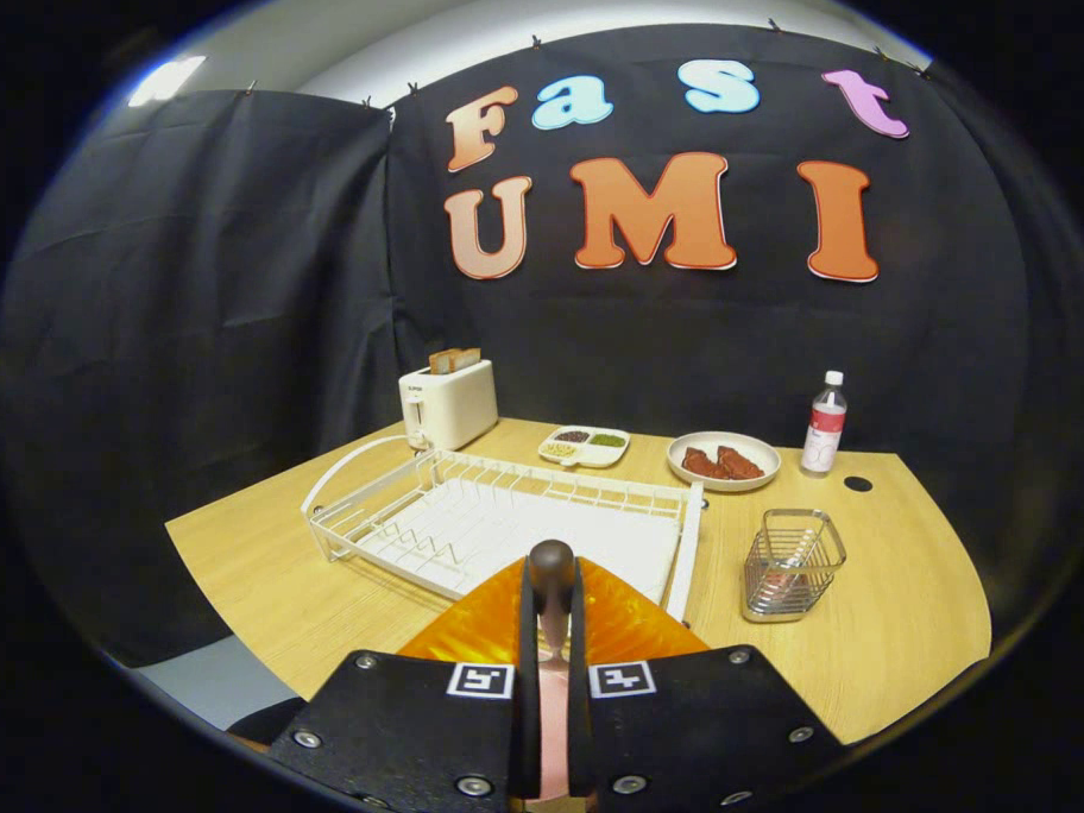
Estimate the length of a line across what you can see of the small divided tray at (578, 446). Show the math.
Physical span: about 15.0 cm
Opposite edges: (540, 444), (625, 448)
Apparent span = sqrt((625 - 540)^2 + (448 - 444)^2) = 85 px
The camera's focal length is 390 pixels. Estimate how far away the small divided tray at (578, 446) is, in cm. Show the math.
Depth = focal length * physical span / apparent span = 390 * 15.0 / 85 = 68.8 cm
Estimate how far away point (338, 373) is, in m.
0.968
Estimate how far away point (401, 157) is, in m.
0.916
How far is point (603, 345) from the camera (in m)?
0.831
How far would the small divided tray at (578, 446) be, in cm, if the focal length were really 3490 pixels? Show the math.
Depth = focal length * physical span / apparent span = 3490 * 15.0 / 85 = 615.9 cm
